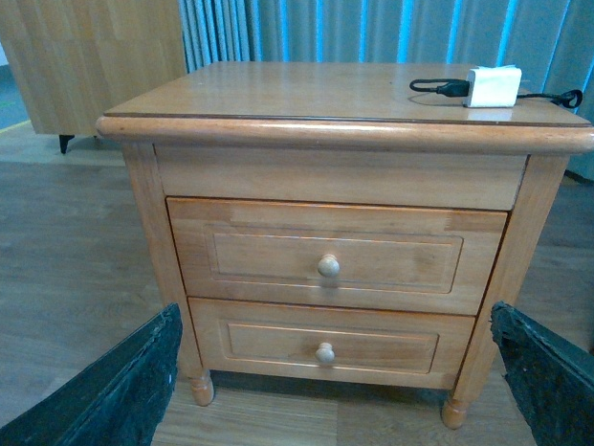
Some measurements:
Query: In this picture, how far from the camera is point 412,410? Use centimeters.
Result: 63
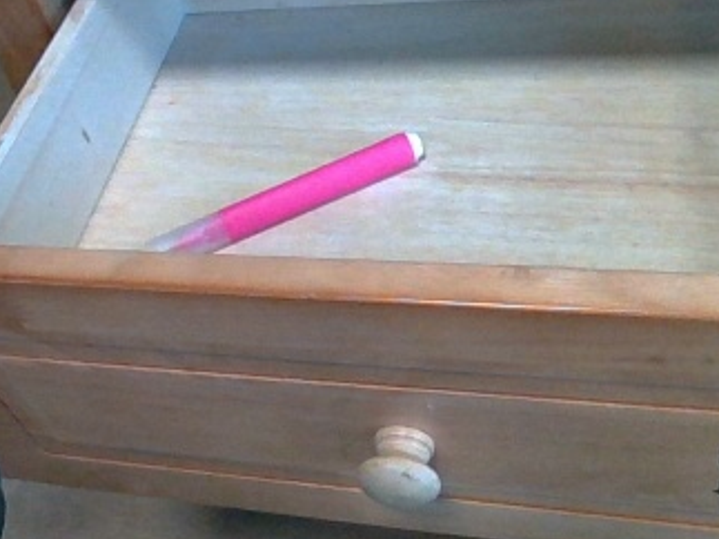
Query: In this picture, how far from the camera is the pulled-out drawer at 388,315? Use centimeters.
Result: 23
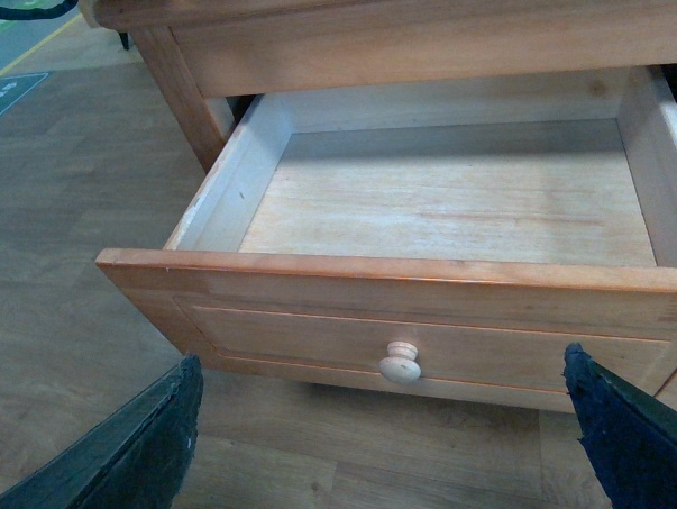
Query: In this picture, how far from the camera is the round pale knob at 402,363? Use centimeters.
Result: 25
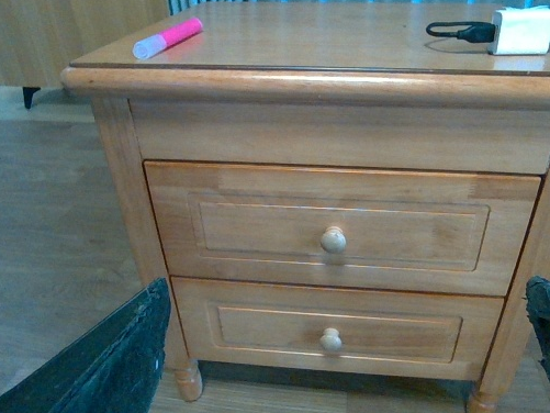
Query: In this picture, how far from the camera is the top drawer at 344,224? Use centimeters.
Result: 43
